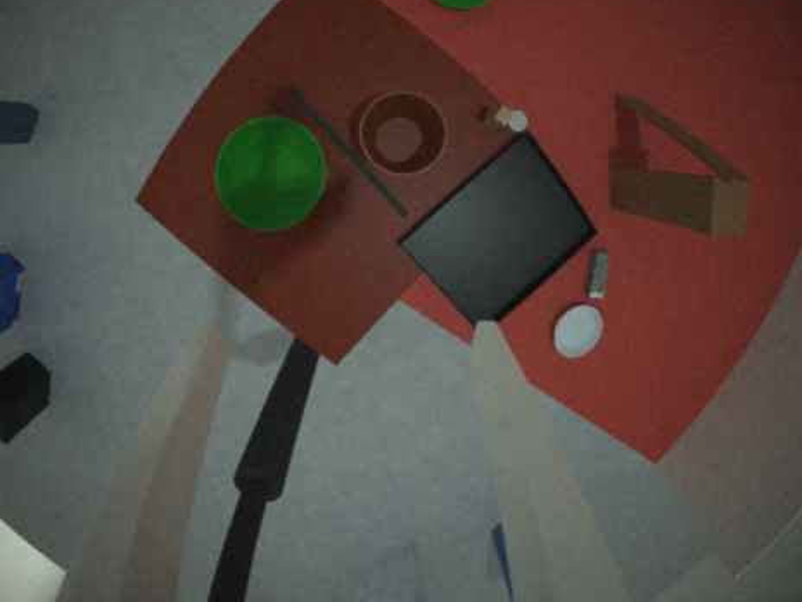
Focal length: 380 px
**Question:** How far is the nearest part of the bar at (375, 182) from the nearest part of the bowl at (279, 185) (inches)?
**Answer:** 1.0

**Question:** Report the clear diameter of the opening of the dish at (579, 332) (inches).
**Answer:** 3.0

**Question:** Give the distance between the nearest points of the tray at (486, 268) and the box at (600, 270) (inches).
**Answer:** 0.9

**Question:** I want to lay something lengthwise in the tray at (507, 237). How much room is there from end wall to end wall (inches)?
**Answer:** 8.3

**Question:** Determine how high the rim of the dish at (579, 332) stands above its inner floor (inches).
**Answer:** 0.5

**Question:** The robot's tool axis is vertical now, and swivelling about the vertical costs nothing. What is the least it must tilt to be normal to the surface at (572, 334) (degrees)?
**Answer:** 0

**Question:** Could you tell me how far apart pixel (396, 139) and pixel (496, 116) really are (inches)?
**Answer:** 4.8

